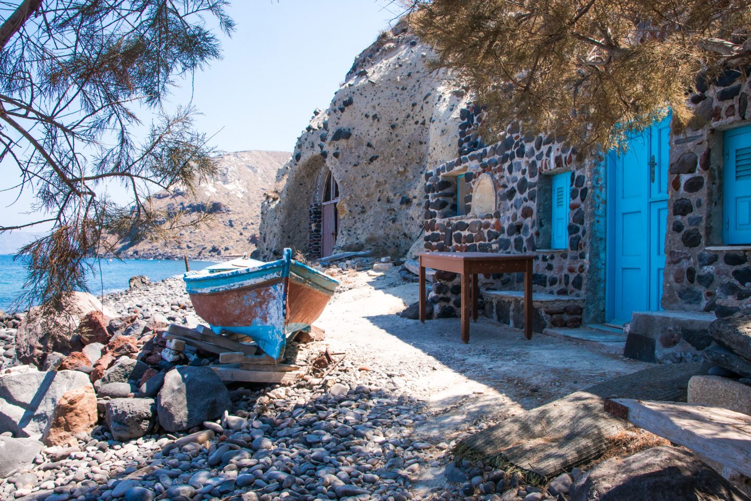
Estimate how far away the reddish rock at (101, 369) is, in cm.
537.1
